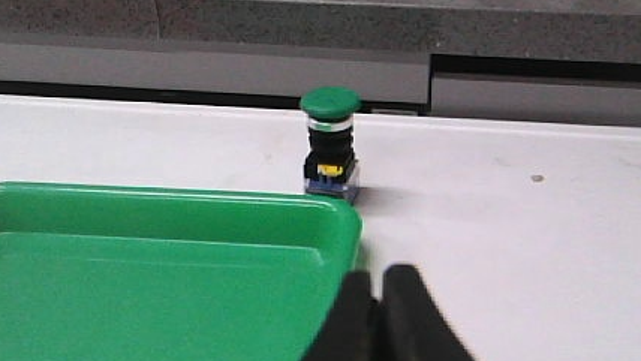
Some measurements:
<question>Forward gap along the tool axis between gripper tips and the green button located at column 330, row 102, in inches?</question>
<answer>13.1 inches</answer>
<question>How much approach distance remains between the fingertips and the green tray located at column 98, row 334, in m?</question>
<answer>0.217 meters</answer>
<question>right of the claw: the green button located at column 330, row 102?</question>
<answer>no</answer>
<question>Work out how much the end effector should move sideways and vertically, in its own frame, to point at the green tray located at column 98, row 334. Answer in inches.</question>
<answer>5.6 inches to the left / 6.3 inches down</answer>
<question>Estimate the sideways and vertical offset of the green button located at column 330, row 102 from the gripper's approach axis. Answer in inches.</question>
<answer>1.2 inches to the left / 3.0 inches down</answer>
